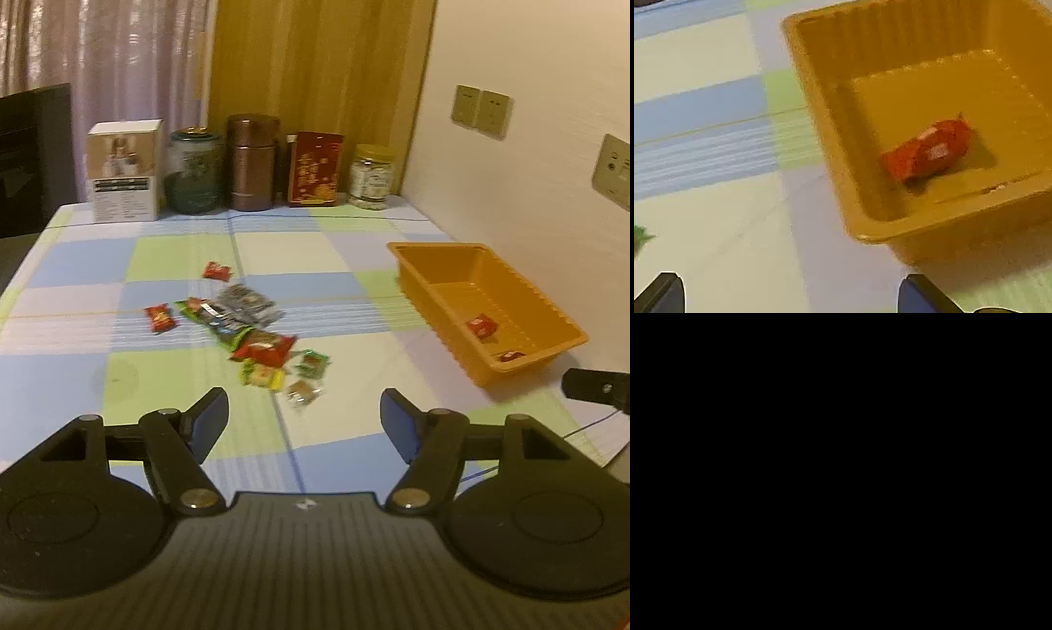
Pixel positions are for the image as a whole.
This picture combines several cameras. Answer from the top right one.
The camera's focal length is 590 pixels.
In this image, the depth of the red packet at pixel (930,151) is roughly 0.39 meters.
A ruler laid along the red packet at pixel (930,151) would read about 0.06 meters.
